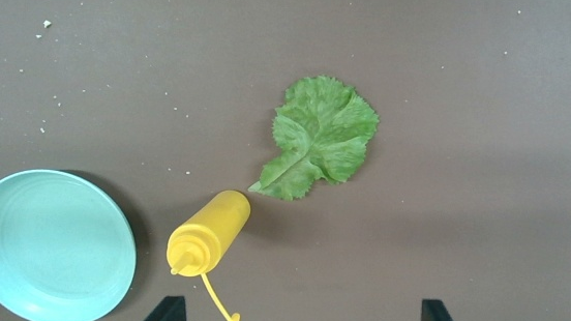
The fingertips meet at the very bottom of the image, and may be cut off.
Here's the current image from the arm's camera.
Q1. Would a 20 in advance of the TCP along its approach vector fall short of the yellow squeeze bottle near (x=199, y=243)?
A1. no

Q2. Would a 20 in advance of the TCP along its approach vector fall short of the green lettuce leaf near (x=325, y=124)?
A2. no

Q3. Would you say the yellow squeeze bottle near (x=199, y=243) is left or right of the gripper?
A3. From what I can see, left.

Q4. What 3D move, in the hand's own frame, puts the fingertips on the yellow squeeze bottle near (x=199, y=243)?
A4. Shift 4.0 in to the left, 1.2 in down and 6.9 in forward.

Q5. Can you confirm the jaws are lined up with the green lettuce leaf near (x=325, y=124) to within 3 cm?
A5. no

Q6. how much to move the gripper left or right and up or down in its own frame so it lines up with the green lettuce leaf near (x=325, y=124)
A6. The alignment correction needed for the green lettuce leaf near (x=325, y=124) in gripper coordinates is 0.2 in to the right and 2.7 in up.

